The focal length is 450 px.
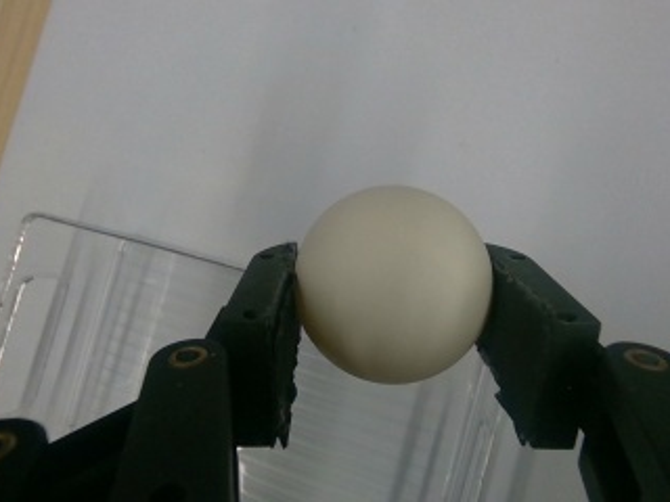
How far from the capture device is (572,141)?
0.252m

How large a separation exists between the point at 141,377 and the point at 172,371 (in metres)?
0.268

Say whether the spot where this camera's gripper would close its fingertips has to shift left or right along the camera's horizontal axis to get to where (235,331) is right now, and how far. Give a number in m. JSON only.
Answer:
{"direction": "left", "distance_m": 0.029}

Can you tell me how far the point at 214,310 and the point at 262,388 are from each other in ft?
0.754

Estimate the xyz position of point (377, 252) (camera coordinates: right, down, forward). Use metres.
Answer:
(0.008, 0.000, 0.083)

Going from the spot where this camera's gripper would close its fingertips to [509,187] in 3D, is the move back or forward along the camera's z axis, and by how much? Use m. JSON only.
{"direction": "forward", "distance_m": 0.146}

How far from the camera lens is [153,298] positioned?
305mm

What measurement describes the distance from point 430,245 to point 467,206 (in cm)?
19.0

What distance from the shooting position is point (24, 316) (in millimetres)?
329

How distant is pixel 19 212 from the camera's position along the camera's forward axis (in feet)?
1.111

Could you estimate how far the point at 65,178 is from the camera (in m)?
0.331

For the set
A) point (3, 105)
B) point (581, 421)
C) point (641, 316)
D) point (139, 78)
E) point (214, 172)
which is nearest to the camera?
point (581, 421)

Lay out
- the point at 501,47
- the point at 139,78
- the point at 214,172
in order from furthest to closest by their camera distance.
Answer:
1. the point at 139,78
2. the point at 214,172
3. the point at 501,47

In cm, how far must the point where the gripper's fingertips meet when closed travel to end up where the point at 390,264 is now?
3.0

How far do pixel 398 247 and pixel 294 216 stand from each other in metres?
0.208

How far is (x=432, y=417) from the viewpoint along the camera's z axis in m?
0.256

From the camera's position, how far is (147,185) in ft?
1.032

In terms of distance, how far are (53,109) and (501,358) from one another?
0.372 meters

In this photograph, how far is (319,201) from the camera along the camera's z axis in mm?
284

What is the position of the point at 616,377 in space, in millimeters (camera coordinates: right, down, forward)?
(39, 18, 62)

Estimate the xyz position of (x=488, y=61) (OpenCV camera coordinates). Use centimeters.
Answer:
(9.2, -11.3, 26.7)

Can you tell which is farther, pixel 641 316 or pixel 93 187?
pixel 93 187

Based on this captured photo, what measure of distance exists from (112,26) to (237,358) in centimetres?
35.2

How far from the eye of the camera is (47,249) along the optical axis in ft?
1.080

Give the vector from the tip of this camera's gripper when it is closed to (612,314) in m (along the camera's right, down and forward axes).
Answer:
(0.137, 0.028, 0.128)

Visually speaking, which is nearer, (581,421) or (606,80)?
(581,421)

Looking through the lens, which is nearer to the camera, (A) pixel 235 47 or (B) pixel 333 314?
(B) pixel 333 314
